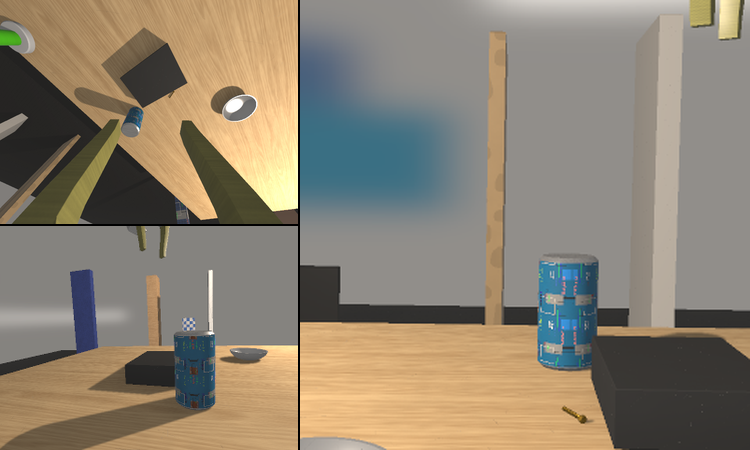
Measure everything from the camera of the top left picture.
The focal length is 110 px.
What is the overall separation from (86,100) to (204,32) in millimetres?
491

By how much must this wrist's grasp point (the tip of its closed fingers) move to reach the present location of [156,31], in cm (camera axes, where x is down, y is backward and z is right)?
(-25.9, -22.4, 2.0)

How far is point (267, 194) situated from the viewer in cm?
72.7

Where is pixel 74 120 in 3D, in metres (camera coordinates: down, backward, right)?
(0.122, -1.493, -0.988)

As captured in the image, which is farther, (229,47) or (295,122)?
(295,122)

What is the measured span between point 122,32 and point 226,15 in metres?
0.299

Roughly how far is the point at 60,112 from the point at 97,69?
4.594ft

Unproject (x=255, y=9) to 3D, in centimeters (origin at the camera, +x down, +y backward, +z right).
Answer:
(-27.1, -29.5, 28.1)

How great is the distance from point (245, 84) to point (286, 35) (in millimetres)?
150

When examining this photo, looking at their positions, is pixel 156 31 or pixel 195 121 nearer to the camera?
pixel 156 31

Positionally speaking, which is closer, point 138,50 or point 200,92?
point 138,50

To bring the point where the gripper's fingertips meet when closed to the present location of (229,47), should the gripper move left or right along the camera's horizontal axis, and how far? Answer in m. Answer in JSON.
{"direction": "right", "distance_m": 0.245}

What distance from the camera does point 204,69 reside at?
0.379 metres

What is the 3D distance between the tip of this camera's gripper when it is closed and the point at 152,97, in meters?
0.293

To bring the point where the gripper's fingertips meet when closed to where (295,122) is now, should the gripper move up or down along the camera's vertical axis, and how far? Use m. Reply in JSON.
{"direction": "down", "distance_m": 0.028}

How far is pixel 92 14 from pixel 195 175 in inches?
35.13

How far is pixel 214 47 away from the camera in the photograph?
34.6 centimetres

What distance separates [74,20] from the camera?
341mm

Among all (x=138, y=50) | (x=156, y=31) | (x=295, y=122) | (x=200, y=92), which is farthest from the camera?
(x=295, y=122)

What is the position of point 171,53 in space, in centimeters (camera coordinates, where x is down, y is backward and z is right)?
(-16.9, -32.3, 6.5)

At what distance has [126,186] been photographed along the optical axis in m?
2.278

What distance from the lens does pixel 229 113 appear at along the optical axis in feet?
1.472

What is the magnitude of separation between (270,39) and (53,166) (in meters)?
1.842

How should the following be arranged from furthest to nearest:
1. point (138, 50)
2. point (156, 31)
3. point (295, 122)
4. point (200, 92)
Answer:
point (295, 122) > point (200, 92) > point (138, 50) > point (156, 31)

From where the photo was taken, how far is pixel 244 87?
39.8cm

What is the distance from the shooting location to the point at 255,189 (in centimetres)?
70.9

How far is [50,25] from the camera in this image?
352 millimetres
